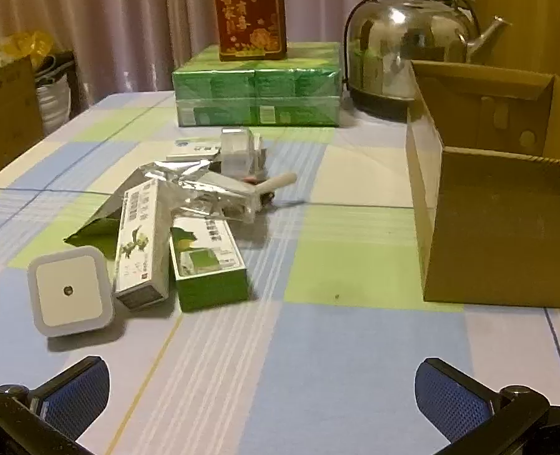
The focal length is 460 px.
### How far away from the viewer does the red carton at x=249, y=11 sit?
~68.3 centimetres

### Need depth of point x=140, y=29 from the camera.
~161.5 centimetres

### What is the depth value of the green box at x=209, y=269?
~35.7 centimetres

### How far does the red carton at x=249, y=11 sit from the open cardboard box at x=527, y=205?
~54.8 centimetres

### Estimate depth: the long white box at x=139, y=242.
~37.0 centimetres

